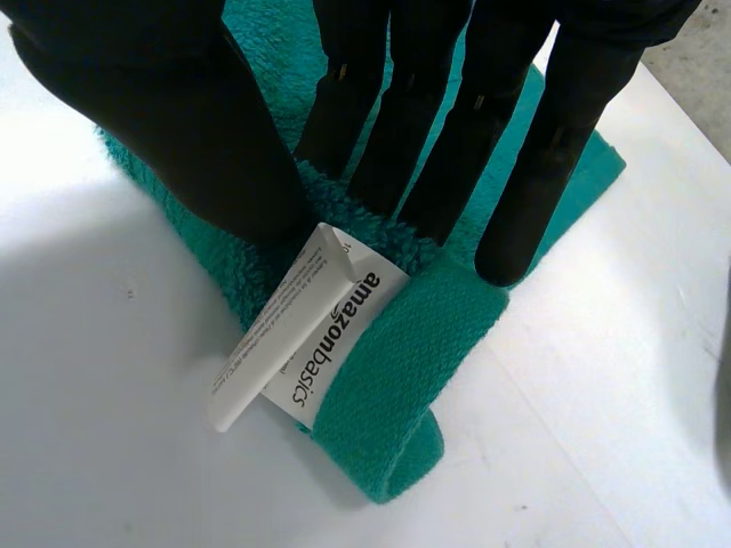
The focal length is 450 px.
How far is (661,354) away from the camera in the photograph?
23.2 centimetres

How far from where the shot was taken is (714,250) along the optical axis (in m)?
0.34

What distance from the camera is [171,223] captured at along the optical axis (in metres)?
0.13

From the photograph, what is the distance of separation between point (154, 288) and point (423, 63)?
0.314ft

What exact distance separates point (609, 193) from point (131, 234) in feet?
0.93

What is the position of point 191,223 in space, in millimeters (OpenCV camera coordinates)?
(-47, -13, 124)

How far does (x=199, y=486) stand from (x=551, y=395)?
13.4 cm

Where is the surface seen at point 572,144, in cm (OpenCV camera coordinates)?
(5.4, -3.2, 11.4)

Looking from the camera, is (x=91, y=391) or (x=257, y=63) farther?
(x=257, y=63)

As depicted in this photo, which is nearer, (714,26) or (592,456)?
(592,456)

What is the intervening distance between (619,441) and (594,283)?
0.08 m

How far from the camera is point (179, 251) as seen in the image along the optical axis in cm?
12.6

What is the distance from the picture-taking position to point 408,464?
12.5cm

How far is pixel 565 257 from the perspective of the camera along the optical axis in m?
0.23

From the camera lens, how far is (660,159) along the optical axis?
382 millimetres

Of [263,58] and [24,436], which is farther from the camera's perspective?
[263,58]

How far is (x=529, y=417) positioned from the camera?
165mm

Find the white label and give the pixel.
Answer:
(303, 332)
